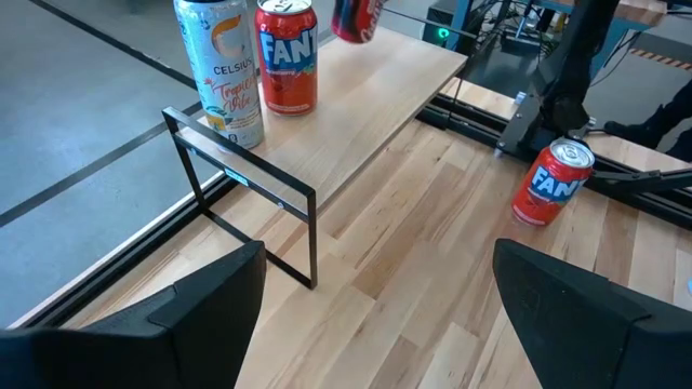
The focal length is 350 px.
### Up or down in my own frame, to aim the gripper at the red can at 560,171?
down

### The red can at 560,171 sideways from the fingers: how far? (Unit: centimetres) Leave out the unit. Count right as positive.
+26.0

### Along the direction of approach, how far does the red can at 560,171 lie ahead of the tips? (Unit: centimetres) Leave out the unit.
33.5

